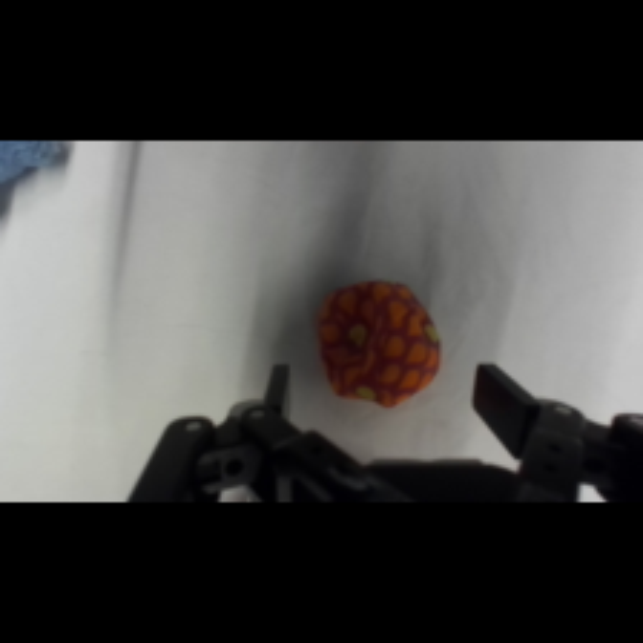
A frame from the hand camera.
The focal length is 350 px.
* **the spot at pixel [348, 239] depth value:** 21.7 centimeters.
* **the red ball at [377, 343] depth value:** 16.4 centimeters.
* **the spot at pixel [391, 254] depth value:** 21.9 centimeters.
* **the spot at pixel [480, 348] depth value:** 22.7 centimeters.
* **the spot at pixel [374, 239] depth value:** 21.8 centimeters.
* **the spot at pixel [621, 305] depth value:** 23.0 centimeters.
